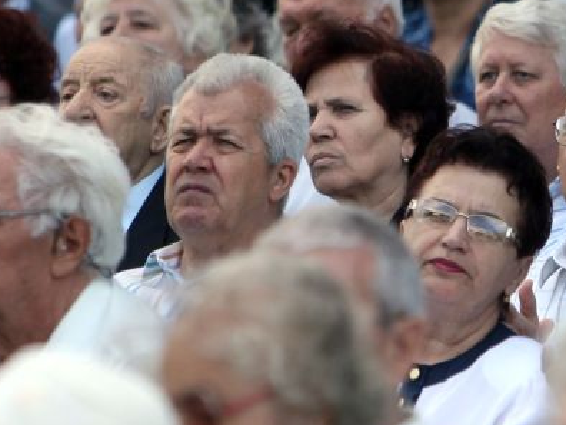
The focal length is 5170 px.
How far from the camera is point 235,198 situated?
556 inches

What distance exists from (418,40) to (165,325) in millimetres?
8633

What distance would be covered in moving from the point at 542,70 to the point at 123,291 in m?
4.03

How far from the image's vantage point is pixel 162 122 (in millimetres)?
15607

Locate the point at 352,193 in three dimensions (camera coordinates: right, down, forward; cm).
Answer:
(20, -5, 1480)

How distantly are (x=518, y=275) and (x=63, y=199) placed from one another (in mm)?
1603

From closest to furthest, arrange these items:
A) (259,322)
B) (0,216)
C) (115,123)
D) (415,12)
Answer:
(259,322)
(0,216)
(115,123)
(415,12)

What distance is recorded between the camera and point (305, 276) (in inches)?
334

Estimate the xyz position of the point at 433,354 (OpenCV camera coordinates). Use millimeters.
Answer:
(366, 344, 12570)

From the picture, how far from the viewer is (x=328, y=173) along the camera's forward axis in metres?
14.8

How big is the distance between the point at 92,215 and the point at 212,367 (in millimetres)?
3721

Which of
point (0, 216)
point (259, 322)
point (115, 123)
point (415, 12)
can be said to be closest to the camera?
point (259, 322)

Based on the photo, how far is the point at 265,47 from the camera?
715 inches

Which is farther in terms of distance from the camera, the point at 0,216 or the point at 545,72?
the point at 545,72

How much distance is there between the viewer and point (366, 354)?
27.9ft

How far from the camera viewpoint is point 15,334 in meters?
12.0

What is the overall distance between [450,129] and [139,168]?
2.09 meters

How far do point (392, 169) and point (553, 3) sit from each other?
1687 millimetres

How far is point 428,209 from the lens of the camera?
43.2 ft

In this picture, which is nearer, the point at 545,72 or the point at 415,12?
the point at 545,72

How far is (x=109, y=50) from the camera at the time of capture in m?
15.7

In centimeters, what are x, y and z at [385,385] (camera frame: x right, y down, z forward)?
(17, 29, 859)
